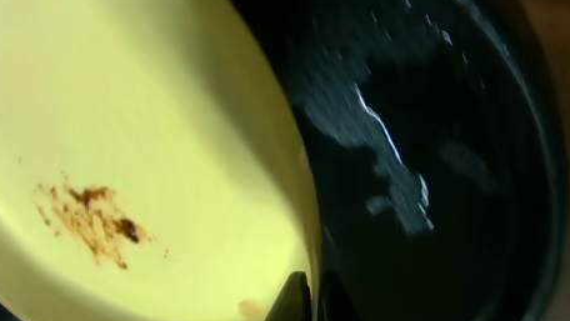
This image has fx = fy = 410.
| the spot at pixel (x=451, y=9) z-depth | 146 mm |
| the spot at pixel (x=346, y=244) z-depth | 202 mm |
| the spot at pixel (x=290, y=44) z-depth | 158 mm |
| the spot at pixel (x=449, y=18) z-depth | 148 mm |
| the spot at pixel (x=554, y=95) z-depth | 171 mm |
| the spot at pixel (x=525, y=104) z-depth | 163 mm |
